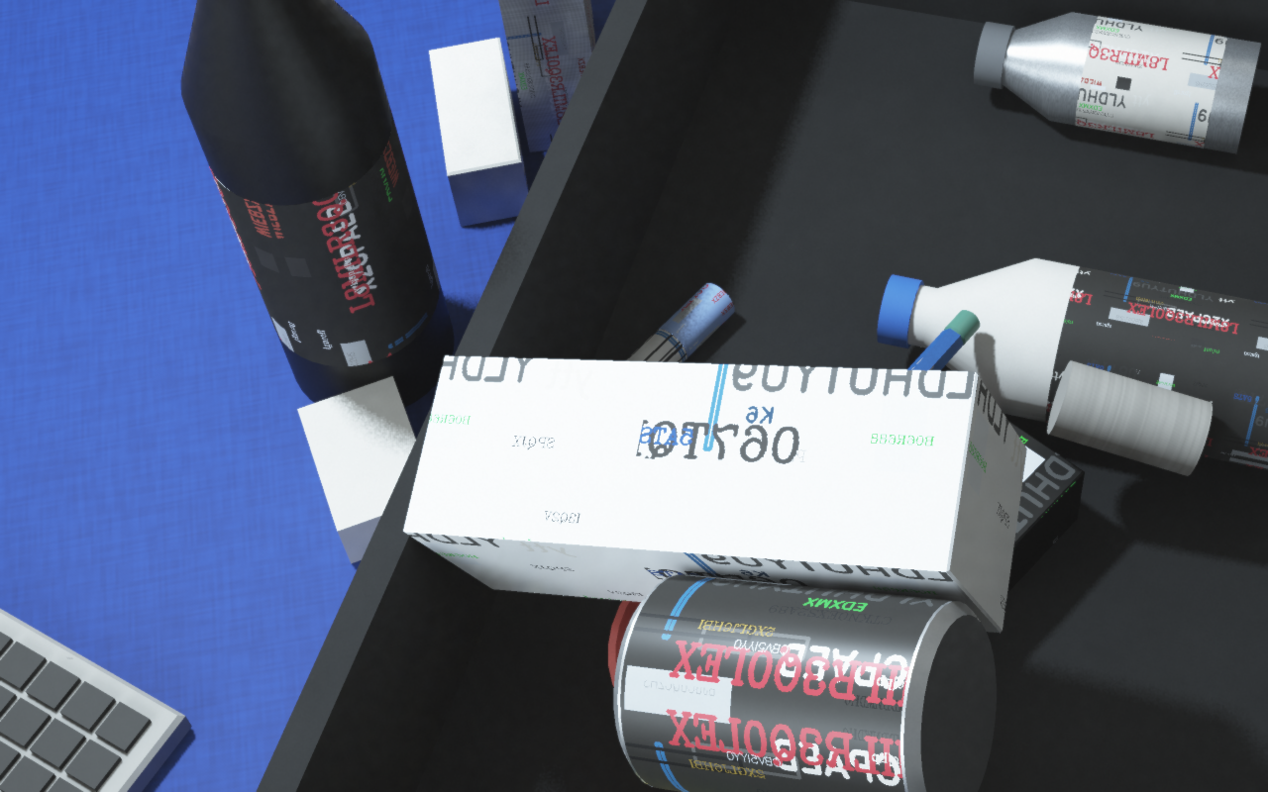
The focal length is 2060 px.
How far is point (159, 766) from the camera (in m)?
0.838
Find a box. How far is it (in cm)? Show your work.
Position in the image: (719, 478)
Endpoints: (422, 454), (1019, 505)
Size in the image = sqrt((1019 - 422)**2 + (505 - 454)**2) = 599 px
Physical size ~ 21.5 cm
Distance from the camera = focal length * physical size / size in the image = 2060 * 21.5 / 599 = 73.9 cm
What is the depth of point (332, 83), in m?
0.775
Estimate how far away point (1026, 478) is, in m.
0.831
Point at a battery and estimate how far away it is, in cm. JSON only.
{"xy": [686, 327], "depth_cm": 91.5}
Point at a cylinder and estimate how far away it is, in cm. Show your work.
Position in the image: (1129, 418)
Endpoints: (1055, 396), (1205, 441)
Size in the image = sqrt((1205 - 1055)**2 + (441 - 396)**2) = 157 px
Physical size ~ 6.0 cm
Distance from the camera = focal length * physical size / size in the image = 2060 * 6.0 / 157 = 78.7 cm
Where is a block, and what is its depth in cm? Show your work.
Position in the image: (478, 132)
Endpoints: (463, 44), (494, 220)
Size in the image = sqrt((494 - 463)**2 + (220 - 44)**2) = 179 px
Physical size ~ 8.9 cm
Distance from the camera = focal length * physical size / size in the image = 2060 * 8.9 / 179 = 102.4 cm
